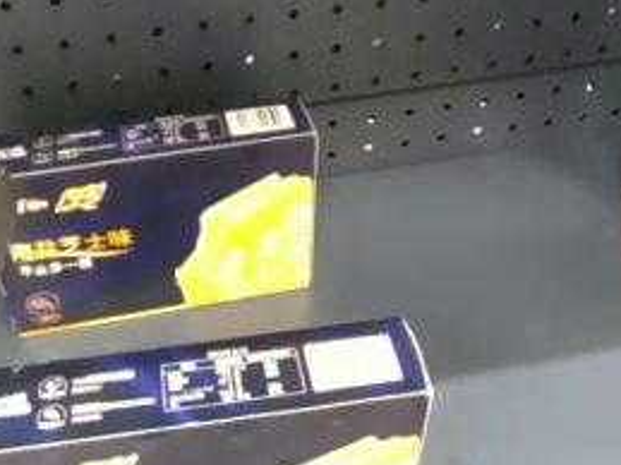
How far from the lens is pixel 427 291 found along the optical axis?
44.0 centimetres

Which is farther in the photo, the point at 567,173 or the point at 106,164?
the point at 567,173

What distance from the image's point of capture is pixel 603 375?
0.403 meters

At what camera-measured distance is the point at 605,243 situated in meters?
0.473

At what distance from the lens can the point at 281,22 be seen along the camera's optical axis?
0.431 meters

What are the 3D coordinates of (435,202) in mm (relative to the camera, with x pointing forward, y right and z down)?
(495, 76, -19)

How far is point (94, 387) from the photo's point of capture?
0.255 meters

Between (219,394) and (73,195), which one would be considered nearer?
(219,394)

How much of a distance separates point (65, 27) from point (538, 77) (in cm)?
28.5

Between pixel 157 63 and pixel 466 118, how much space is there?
0.653 ft

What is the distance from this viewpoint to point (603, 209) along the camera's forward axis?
1.622ft

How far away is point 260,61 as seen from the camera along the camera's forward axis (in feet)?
1.454

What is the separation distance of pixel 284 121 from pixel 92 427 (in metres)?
0.183

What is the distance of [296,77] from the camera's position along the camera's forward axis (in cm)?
45.7

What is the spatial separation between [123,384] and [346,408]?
0.074 m

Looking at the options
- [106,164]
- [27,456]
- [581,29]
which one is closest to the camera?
[27,456]

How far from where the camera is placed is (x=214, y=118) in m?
0.377

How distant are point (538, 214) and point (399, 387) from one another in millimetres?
258

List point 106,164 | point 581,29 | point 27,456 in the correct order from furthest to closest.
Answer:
point 581,29
point 106,164
point 27,456

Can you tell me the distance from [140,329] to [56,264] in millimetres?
61

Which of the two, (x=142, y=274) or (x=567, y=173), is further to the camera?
(x=567, y=173)

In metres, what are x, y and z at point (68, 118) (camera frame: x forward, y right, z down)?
(0.433, -0.134, -0.063)

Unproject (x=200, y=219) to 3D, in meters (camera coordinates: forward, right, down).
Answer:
(0.385, -0.054, -0.007)
